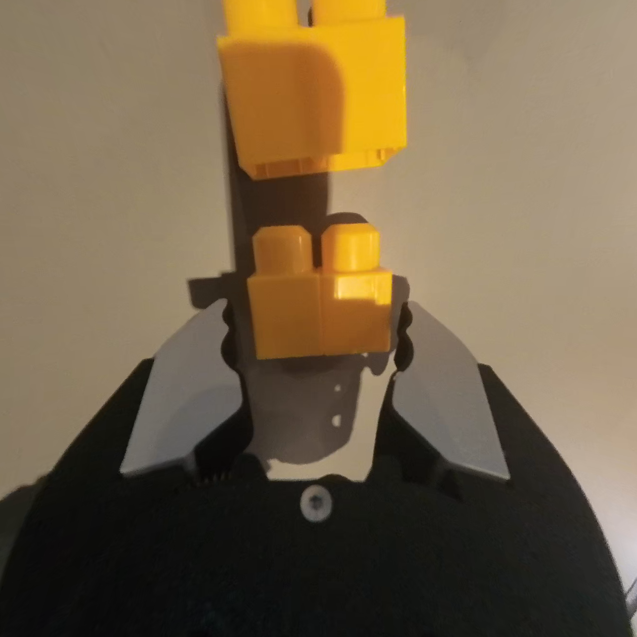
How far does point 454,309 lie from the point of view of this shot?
Roughly 15.8 centimetres

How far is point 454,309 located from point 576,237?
Roughly 7.5 centimetres

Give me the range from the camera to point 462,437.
Roughly 6.5 centimetres

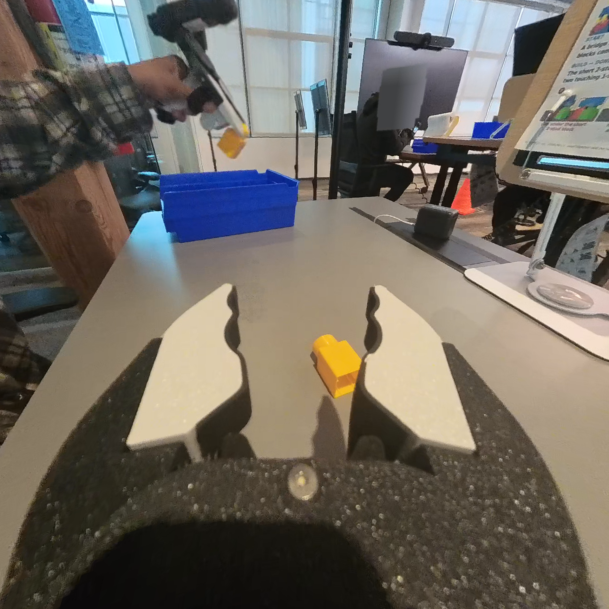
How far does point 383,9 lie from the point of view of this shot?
Roughly 402.2 centimetres

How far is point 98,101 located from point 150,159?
Roughly 326.1 centimetres

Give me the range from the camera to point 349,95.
Roughly 451.2 centimetres

